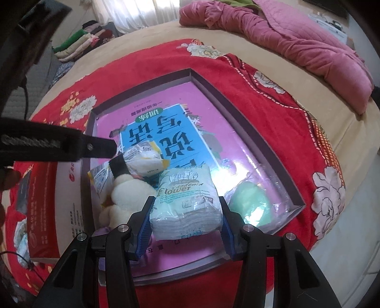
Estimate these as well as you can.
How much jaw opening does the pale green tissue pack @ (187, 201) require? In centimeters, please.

Approx. 5 centimeters.

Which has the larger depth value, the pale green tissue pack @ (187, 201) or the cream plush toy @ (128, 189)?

The cream plush toy.

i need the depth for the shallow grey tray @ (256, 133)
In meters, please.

Approx. 0.16 meters.

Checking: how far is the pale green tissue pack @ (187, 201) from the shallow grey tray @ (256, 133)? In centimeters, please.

Approx. 12 centimeters.

